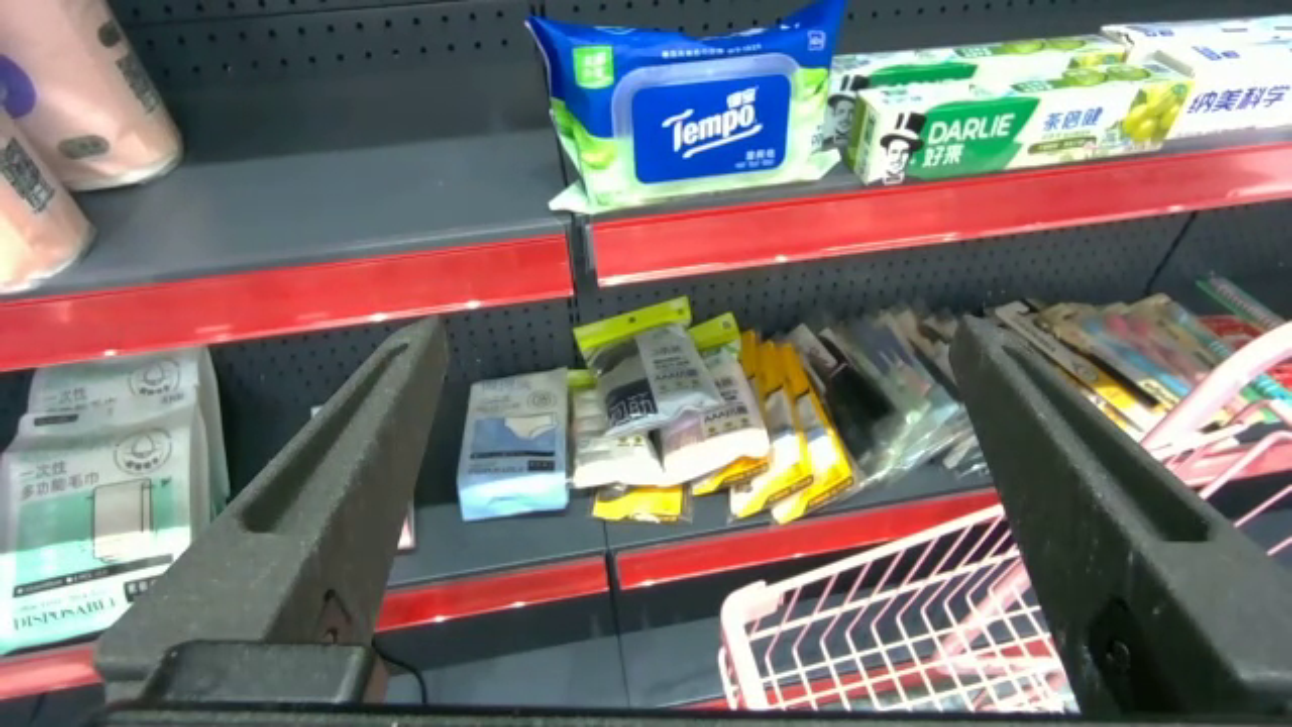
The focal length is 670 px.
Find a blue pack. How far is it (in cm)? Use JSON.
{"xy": [689, 114], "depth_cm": 38.6}
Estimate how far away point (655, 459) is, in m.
0.774
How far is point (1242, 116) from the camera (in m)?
0.495
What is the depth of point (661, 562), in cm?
73.7
